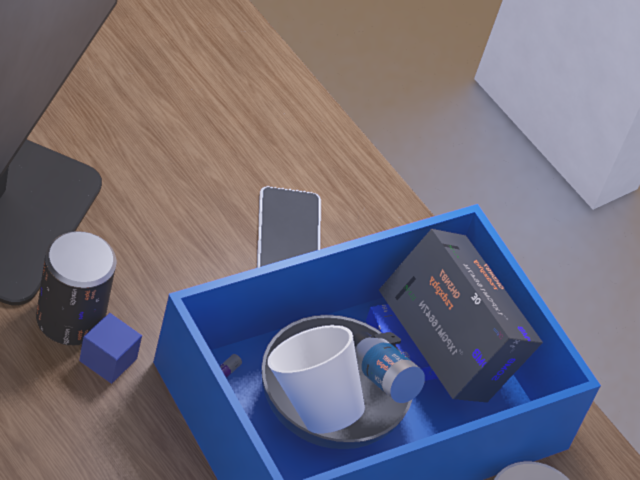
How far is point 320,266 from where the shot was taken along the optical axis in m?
2.29

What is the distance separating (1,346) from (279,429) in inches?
12.08

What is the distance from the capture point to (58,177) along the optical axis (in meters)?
2.41

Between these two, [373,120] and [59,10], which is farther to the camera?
[373,120]

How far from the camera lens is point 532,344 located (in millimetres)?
2257

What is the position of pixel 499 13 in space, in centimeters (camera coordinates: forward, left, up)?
(379.0, -31.8, 40.1)

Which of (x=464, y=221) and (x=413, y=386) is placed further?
(x=464, y=221)

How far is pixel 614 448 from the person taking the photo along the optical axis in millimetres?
2338

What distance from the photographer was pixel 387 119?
381.8cm

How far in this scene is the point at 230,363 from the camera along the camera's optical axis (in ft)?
7.50

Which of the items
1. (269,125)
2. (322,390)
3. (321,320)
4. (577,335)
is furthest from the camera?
(577,335)

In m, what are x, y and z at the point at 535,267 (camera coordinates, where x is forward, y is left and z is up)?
(3.665, -0.369, -0.047)

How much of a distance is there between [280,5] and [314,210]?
1.54 metres

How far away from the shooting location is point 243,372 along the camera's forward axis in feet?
7.55

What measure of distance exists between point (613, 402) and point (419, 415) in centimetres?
126.0

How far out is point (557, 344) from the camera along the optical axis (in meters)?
2.27

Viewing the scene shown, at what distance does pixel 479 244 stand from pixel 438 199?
135.8 centimetres
